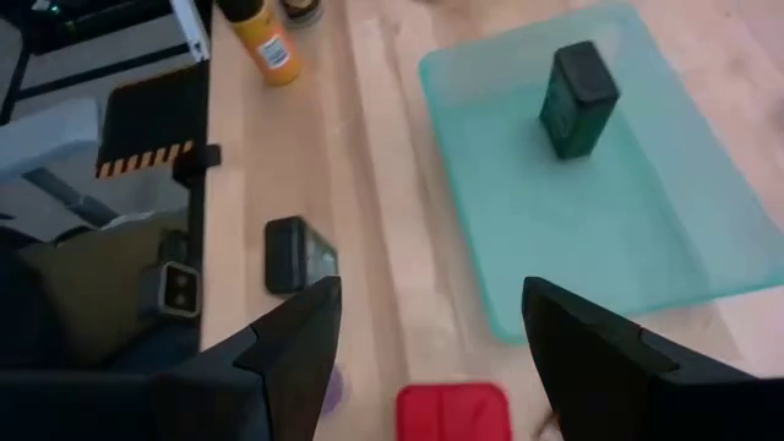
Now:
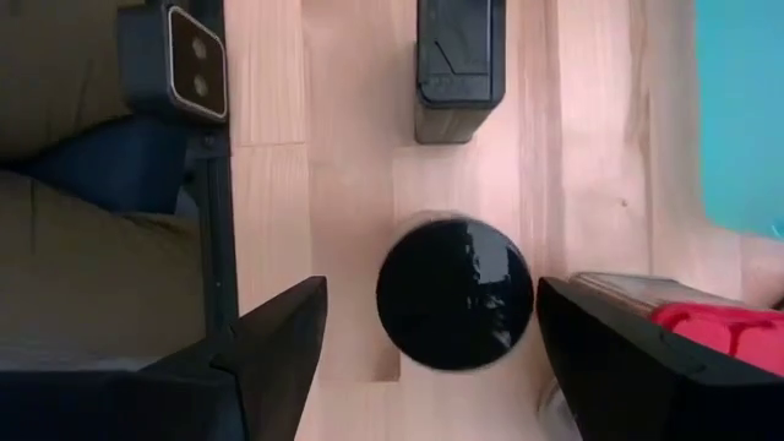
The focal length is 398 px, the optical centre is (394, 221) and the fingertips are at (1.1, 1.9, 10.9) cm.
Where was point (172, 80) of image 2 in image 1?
[163, 298]
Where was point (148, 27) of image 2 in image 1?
[154, 274]
